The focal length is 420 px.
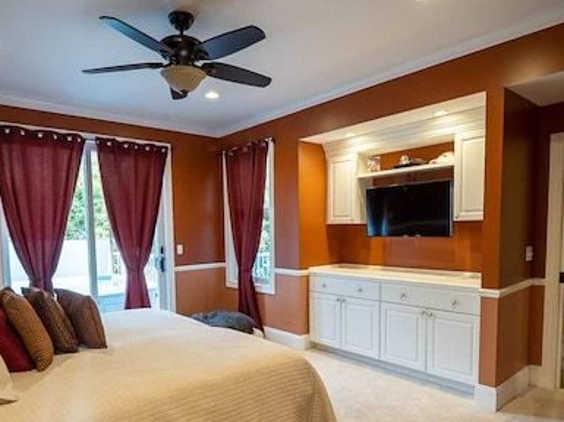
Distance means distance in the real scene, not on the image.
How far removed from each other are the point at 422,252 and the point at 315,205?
3.96ft

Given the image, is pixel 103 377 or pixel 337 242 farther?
pixel 337 242

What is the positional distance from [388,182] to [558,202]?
4.85 feet

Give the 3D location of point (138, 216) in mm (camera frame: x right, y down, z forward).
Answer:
(-1641, 71, 4642)

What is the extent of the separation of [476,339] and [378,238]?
5.29 ft

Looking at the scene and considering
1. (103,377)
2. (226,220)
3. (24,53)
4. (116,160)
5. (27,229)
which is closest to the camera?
(103,377)

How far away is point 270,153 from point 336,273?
1554 mm

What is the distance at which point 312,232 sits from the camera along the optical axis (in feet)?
15.2

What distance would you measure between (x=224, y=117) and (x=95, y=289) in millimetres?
2441

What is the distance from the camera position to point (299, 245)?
449cm

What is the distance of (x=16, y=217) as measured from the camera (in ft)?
12.4

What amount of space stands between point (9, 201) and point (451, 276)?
4.18m

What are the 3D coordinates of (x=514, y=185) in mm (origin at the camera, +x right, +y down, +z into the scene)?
(1743, -168, 3350)

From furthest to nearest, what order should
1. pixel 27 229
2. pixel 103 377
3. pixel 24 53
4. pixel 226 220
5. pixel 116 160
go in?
pixel 226 220 → pixel 116 160 → pixel 27 229 → pixel 24 53 → pixel 103 377

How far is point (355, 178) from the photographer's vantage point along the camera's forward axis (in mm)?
4523

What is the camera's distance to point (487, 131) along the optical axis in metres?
3.24

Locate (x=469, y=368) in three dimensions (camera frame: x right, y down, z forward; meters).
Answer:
(1.45, 1.24, 3.23)

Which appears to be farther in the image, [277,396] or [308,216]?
[308,216]

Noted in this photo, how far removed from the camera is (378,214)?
14.1 ft

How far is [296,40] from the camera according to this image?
305 centimetres

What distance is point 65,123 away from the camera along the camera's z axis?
167 inches

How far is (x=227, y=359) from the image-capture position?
200cm

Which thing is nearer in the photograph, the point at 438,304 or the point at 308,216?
the point at 438,304
